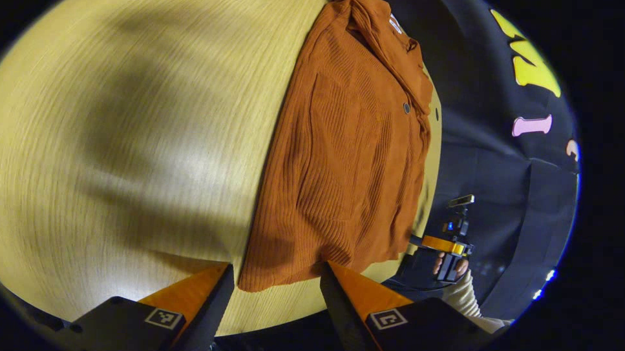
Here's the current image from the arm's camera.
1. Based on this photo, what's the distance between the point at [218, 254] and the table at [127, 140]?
94 millimeters
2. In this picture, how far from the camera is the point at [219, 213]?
110 millimeters
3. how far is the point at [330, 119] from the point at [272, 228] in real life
102 millimeters
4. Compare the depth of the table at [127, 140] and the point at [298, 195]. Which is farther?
The point at [298, 195]
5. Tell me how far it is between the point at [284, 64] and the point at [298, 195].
107 millimeters
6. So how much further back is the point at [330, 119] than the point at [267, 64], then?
40 millimeters
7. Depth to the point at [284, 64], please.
125 millimeters
